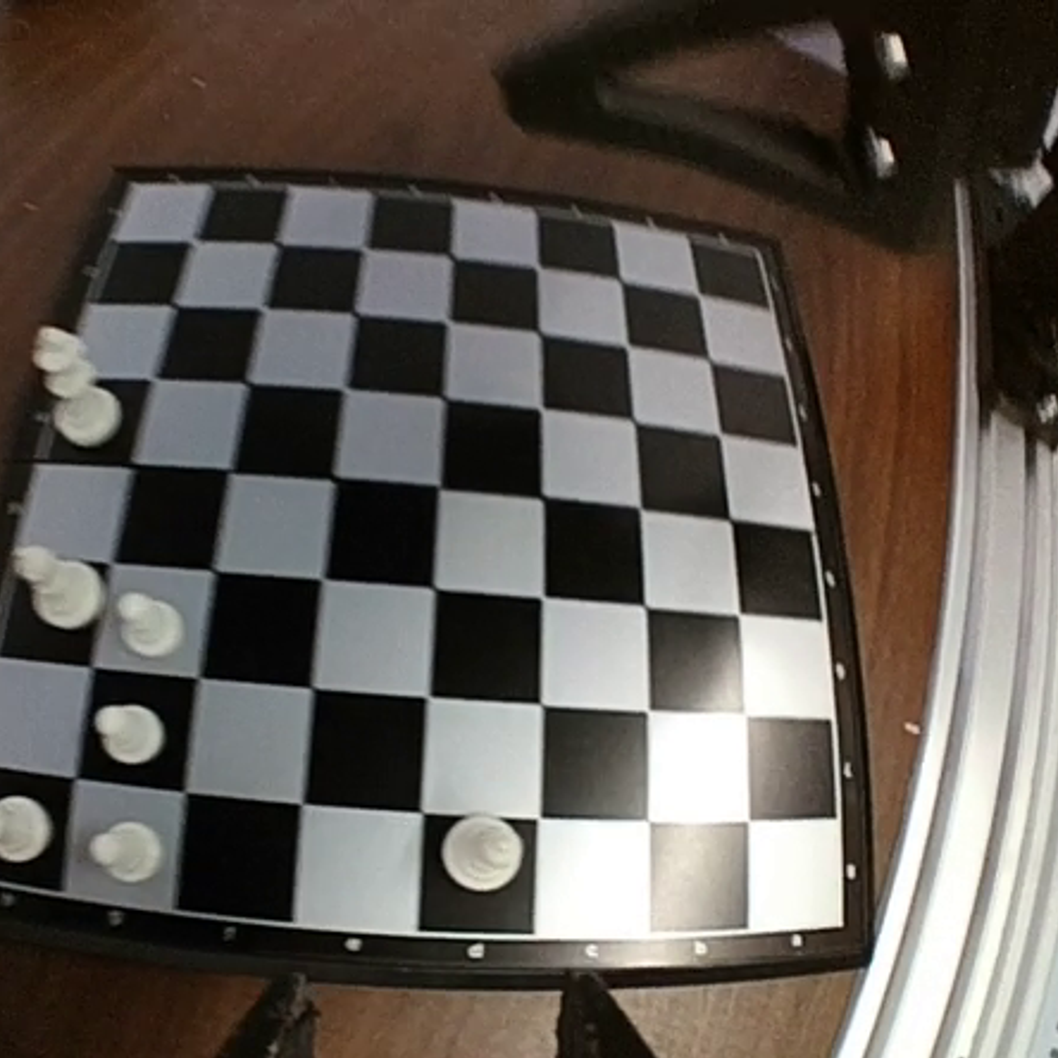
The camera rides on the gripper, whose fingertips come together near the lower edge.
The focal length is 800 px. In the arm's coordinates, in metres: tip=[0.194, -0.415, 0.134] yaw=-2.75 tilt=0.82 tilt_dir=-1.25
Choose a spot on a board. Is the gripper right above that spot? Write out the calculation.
Board: at (463, 465)
Spot straight below the gripper: (400, 958)
Error right in the picture: about 0.015 m
Error up in the picture: about 0.142 m
Picture right, in the arm's axes = (cos(yaw), sin(yaw)) = (cos(-2.75), sin(-2.75)) = (-0.924, -0.382)
Picture up, in the arm's axes = (-sin(yaw), cos(yaw)) = (0.382, -0.924)
Move = error right * picture right + error up * picture up = 0.015 * (-0.924, -0.382) + 0.142 * (0.382, -0.924) = (0.040, -0.137) m
Target = tip + move = (0.194, -0.415) + (0.040, -0.137) = (0.234, -0.552) m
Distance to move = sqrt(0.040^2 + (-0.137)^2) = 0.143 m
Lined up (within 0.02 m)? 0.143 >= 0.02, so no
